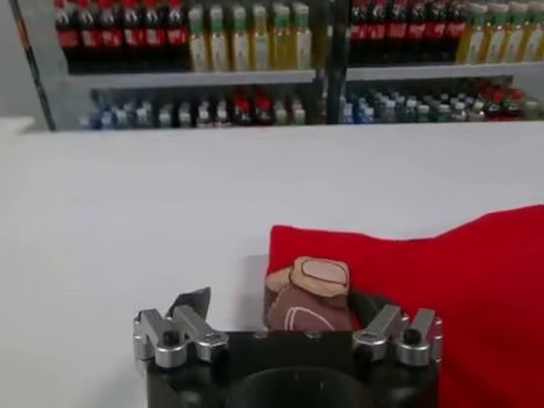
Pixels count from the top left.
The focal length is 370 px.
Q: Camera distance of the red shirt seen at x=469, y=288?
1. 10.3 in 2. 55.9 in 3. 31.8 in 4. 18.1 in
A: 1
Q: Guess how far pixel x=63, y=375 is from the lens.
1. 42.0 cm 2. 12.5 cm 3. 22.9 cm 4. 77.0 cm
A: 3
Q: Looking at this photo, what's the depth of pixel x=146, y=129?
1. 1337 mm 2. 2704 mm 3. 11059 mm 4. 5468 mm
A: 1
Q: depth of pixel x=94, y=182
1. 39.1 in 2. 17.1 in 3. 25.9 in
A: 2
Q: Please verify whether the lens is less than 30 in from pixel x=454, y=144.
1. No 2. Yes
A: 2
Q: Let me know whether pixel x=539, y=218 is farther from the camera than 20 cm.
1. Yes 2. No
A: 1
